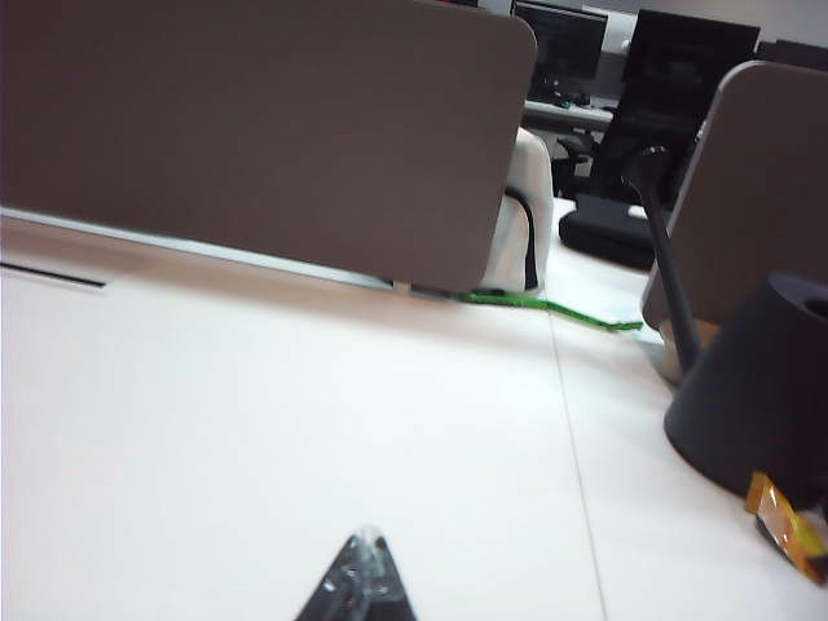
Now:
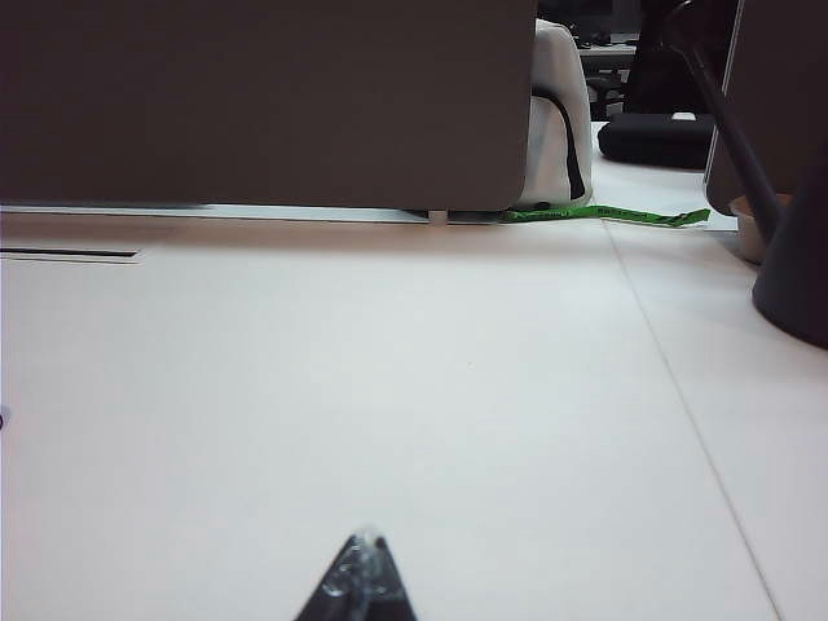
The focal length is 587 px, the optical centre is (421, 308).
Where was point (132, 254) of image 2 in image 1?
[102, 284]
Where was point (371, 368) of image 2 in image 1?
[319, 449]
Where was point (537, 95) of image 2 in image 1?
[508, 195]
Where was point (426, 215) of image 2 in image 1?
[391, 284]
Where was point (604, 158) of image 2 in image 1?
[562, 244]
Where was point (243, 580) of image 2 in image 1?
out of view
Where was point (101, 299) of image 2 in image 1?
[67, 332]
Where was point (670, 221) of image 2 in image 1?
[607, 327]
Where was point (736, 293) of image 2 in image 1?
[651, 413]
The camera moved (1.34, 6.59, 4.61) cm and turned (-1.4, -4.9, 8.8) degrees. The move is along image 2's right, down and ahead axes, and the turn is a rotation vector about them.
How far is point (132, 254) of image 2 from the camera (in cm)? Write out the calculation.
Match in image 1: (102, 284)
Lens distortion: small
With the camera's turn undone = (102, 284) rotated by (1.4, 4.9, -8.8) degrees = (163, 314)
Disparity in y = 314 - 254 = 60 px
Pixels from centre = 314 - 308 = 6 px
Depth = (focal length * move down - pixels from centre * move ahead) / disparity = (587 * 6.59 - 6 * 4.61) / 60 = (3868.33 - 27.66) / 60 = 3840.67 / 60 = 64.0 cm
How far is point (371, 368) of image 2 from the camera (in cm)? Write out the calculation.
Match in image 1: (319, 449)
Lens distortion: small
With the camera's turn undone = (319, 449) rotated by (1.4, 4.9, -8.8) degrees = (392, 443)
Disparity in y = 443 - 368 = 75 px
Pixels from centre = 443 - 308 = 135 px
Depth = (focal length * move down - pixels from centre * move ahead) / disparity = (587 * 6.59 - 135 * 4.61) / 75 = (3868.33 - 622.35) / 75 = 3245.98 / 75 = 43.3 cm
